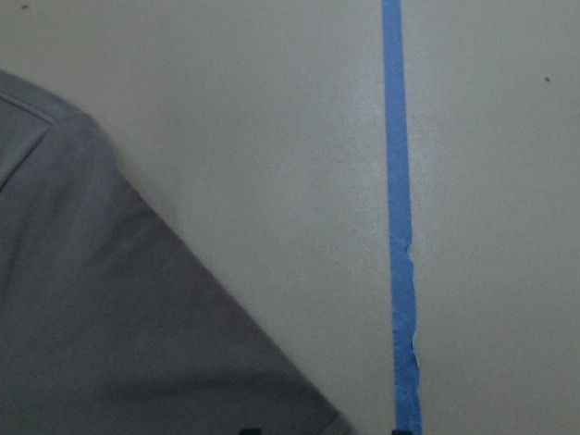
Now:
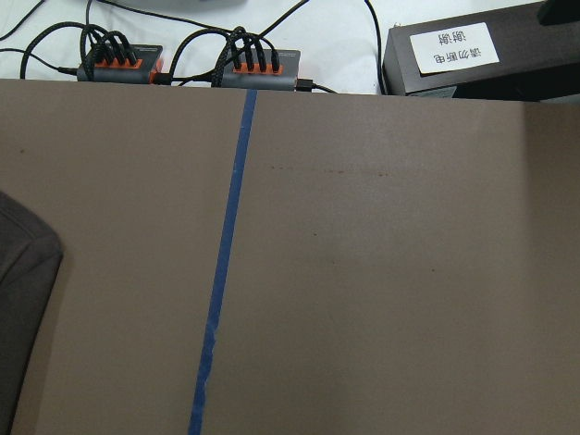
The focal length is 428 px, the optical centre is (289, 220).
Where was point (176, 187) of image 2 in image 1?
[288, 31]
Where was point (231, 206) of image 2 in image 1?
[388, 50]
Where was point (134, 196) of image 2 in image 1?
[220, 50]
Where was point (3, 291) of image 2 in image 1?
[1, 211]
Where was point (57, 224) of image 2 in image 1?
[92, 101]
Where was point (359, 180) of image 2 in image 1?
out of view
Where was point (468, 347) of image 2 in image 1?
out of view
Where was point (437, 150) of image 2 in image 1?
out of view
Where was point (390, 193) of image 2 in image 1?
out of view
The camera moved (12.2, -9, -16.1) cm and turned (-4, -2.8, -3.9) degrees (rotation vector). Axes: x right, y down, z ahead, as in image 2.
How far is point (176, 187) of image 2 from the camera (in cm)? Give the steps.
Match in image 1: (288, 31)
Lens distortion: small
Corrected for the turn = (288, 31) rotated by (4, 2.8, 3.9) degrees = (324, -5)
Parallax in y = -5 − 187 = -192 px
Pixels from centre = -5 − 220 = -225 px
Depth = (focal length × move down − pixels from centre × move ahead) / parallax = (428 × (-9) − (-225) × (-16.1)) / (-192) = (-3852 − 3622.5) / (-192) = -7474.5 / (-192) = 38.9 cm
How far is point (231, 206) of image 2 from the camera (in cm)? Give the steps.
Match in image 1: (388, 50)
Lens distortion: small
Corrected for the turn = (388, 50) rotated by (4, 2.8, 3.9) degrees = (427, 20)
Parallax in x = 427 − 231 = 196 px
Pixels from centre = 427 − 289 = 138 px
Depth = (focal length × move right − pixels from centre × move ahead) / parallax = (428 × 12.2 − 138 × (-16.1)) / 196 = (5221.6 − (-2221.8)) / 196 = 7443.4 / 196 = 38.0 cm
